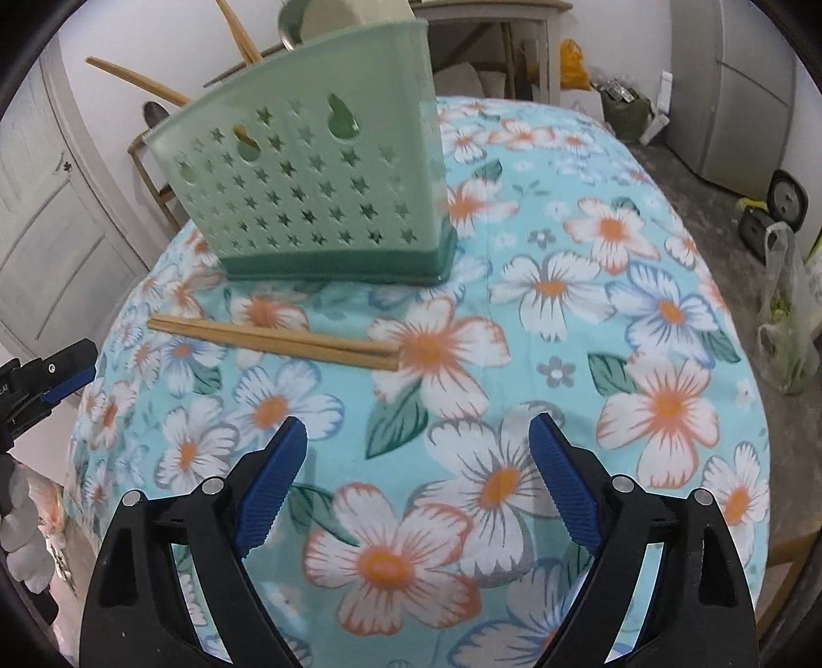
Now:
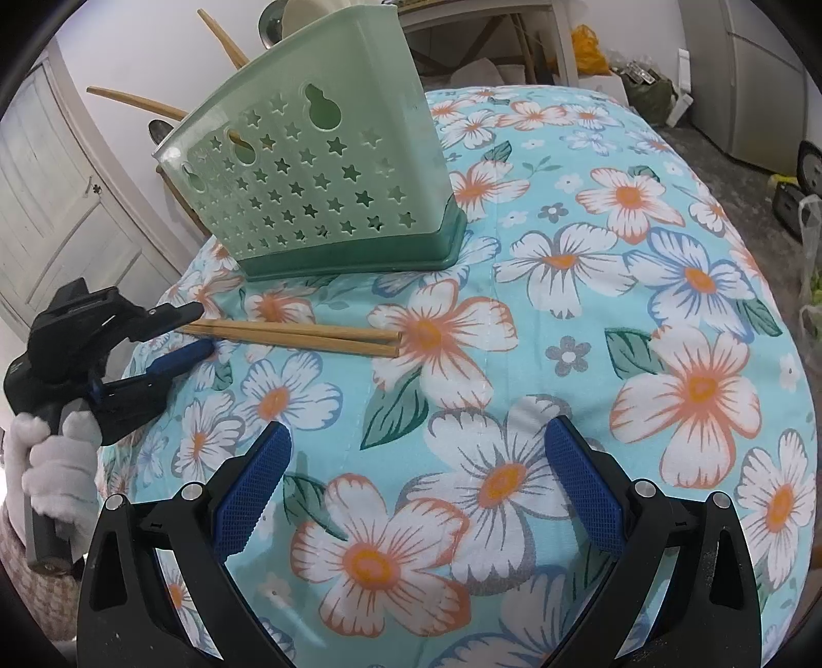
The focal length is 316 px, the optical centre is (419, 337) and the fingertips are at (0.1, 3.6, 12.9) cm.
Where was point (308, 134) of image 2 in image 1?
[322, 142]
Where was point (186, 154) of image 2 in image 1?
[182, 143]
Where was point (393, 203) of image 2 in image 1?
[397, 219]
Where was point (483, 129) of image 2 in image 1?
[473, 144]
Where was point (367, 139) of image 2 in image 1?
[383, 156]
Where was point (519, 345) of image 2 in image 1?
[512, 362]
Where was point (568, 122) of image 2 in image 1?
[557, 146]
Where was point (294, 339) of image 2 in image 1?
[287, 346]
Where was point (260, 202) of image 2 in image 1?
[256, 202]
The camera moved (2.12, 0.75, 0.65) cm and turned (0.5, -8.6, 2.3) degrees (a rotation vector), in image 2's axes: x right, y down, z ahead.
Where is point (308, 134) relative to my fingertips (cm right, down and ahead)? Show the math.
Match in image 1: (322, 142)
Lens distortion: too large to triangulate
Depth ≈ 11.3 cm
Right of the camera ≈ -5.0 cm
Down from the camera ≈ -9.0 cm
From the fingertips = (right, down, depth) - fingertips = (-5.0, -9.0, 11.3) - (0.1, 3.6, 12.9) = (-5.1, -12.6, -1.6) cm
Between the fingers? no
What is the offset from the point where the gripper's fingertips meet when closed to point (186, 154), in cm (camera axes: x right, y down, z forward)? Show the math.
Match in image 1: (182, 143)
Lens distortion: too large to triangulate
Depth ≈ 12.5 cm
Right of the camera ≈ -13.9 cm
Down from the camera ≈ -10.9 cm
From the fingertips = (right, down, depth) - fingertips = (-13.9, -10.9, 12.5) - (0.1, 3.6, 12.9) = (-14.0, -14.5, -0.4) cm
Between the fingers? no
